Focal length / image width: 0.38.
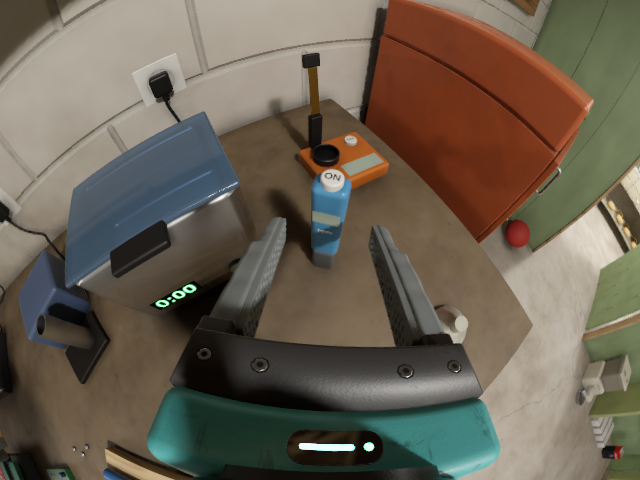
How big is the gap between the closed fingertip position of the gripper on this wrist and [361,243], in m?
0.177

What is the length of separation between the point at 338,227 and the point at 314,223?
2.2 centimetres

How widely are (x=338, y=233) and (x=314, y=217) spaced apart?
0.102 ft

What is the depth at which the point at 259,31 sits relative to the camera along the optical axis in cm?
30.8

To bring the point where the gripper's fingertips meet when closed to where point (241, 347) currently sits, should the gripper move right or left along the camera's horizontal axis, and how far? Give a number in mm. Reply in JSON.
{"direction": "left", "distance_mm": 26}

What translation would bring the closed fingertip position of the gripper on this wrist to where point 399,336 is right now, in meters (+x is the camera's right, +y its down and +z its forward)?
(0.026, 0.044, -0.079)

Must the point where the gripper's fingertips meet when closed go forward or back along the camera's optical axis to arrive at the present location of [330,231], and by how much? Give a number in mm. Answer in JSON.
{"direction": "forward", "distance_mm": 55}

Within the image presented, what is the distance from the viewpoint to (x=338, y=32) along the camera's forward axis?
377 mm

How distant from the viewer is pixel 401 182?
394mm

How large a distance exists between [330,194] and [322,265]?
14.3 cm

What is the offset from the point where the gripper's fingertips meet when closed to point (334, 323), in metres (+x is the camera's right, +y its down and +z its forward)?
(0.012, 0.108, 0.116)

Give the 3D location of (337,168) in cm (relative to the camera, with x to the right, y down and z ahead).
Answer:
(2.7, -11.0, 36.2)

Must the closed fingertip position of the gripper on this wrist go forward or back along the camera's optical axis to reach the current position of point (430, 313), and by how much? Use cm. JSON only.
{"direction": "back", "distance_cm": 8.1}

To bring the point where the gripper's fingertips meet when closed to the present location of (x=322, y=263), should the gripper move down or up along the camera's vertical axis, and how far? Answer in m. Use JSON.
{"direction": "down", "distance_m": 0.035}

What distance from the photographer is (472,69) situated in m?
0.274

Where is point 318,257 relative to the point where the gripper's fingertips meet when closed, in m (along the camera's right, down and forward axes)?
(-0.008, 0.026, 0.118)

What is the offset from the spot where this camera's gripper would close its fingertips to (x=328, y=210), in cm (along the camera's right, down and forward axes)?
(0.1, -1.8, 2.7)

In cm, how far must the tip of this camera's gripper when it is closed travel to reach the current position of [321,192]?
3.2

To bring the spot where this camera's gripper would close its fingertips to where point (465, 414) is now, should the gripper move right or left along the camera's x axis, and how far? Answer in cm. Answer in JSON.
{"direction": "right", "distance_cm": 2.9}

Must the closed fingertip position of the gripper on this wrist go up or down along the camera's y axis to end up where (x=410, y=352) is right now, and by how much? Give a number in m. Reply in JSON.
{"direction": "down", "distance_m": 0.037}
